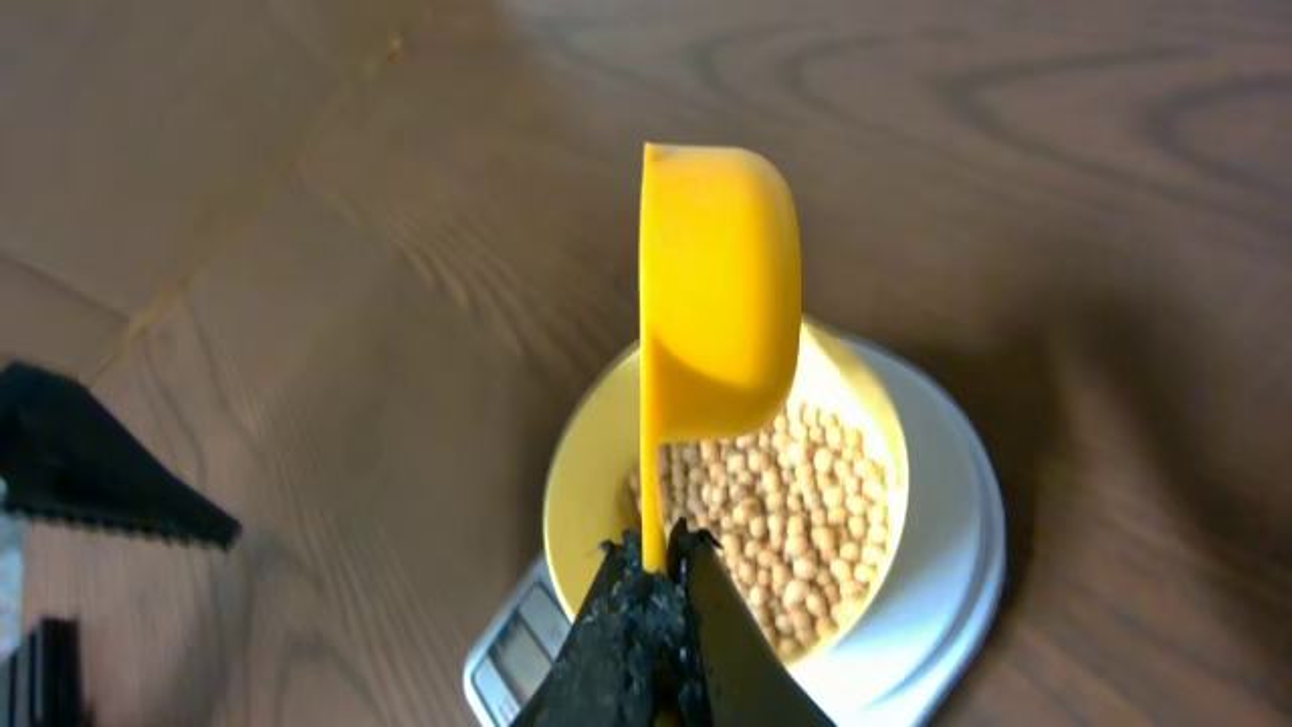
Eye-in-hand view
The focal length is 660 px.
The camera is 25.6 cm above the tabletop.
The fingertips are 17.0 cm off the tabletop.
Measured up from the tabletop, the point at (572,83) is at 0.0 cm.
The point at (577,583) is 7.7 cm above the tabletop.
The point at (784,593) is 4.8 cm above the tabletop.
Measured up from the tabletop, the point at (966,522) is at 3.7 cm.
